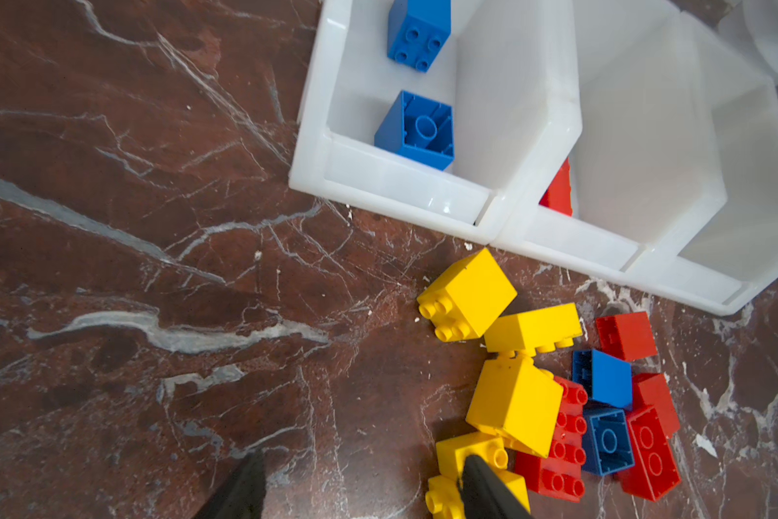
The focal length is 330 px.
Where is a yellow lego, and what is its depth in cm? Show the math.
Position in the image: (470, 294)
Edge pixels: (433, 324), (503, 273)
Size in the image = √((503 - 433)² + (324 - 273)²) = 87 px
Real size ≈ 4.8 cm
Depth = focal length · real size / size in the image = 330 · 4.8 / 87 = 18.2 cm
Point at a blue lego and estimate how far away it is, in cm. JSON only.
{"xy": [414, 132], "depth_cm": 17.8}
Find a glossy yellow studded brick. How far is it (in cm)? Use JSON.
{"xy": [518, 394], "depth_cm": 17.9}
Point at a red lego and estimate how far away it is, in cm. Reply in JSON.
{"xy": [626, 335], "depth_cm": 24.2}
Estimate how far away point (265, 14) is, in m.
0.207
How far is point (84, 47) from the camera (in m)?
0.166
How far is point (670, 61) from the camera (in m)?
0.226
